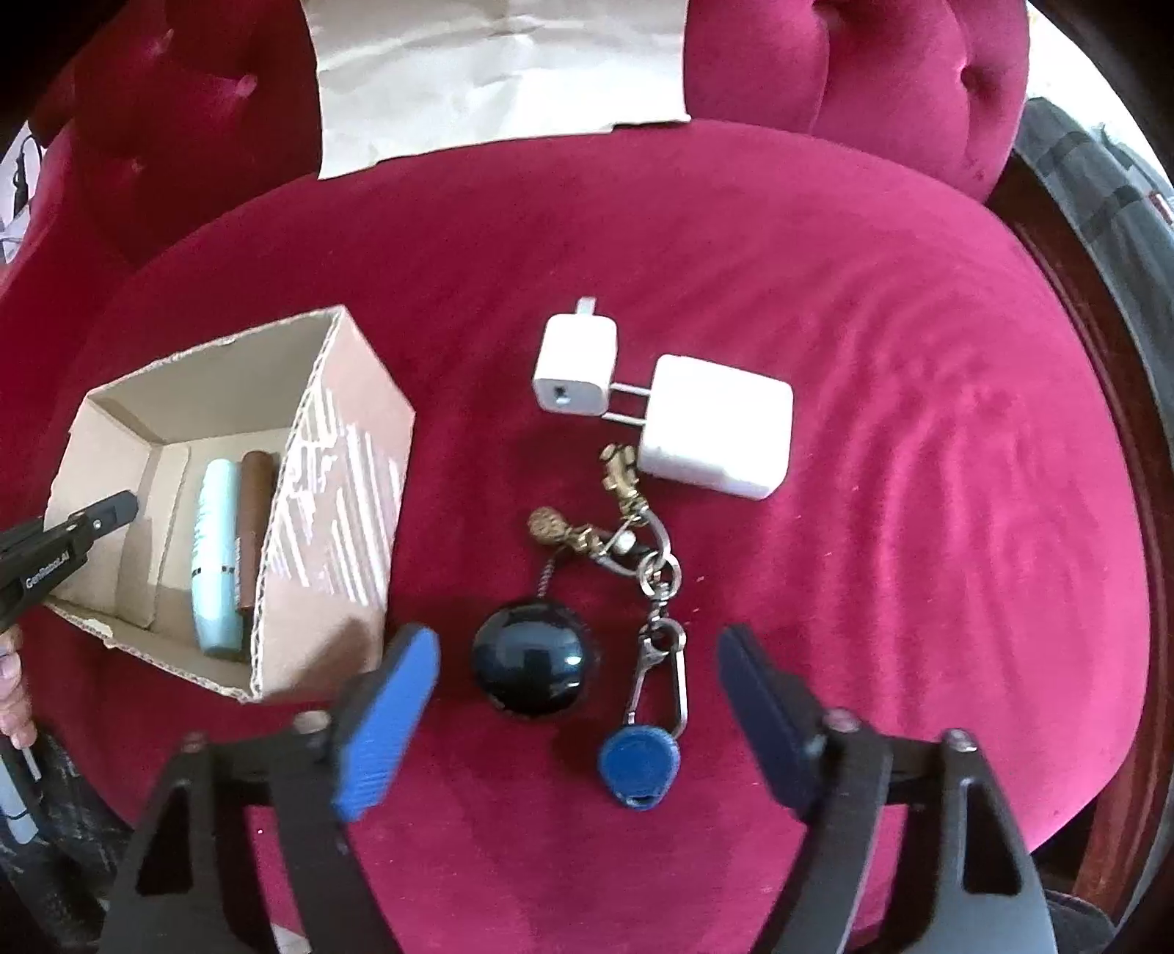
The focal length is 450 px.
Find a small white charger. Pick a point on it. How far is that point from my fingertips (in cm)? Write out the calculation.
Where the fingertips would meet: at (584, 631), depth ≈ 12.9 cm
Small white charger: at (577, 362), depth ≈ 15.7 cm
Forward = object depth - fingertip depth = 15.7 - 12.9 = 2.8 cm
Right of the fingertips ≈ -0.3 cm
Down from the fingertips ≈ -8.9 cm
Distance = √(forward² + right² + down²) = √(2.8² + (-0.3)² + (-8.9)²) = 9.3 cm
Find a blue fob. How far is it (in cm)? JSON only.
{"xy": [636, 764], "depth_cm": 13.0}
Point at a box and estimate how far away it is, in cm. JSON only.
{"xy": [344, 470], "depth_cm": 12.2}
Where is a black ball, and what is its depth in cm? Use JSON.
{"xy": [531, 664], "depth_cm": 11.7}
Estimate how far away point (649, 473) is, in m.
0.168
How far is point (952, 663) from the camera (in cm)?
14.0
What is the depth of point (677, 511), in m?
0.164
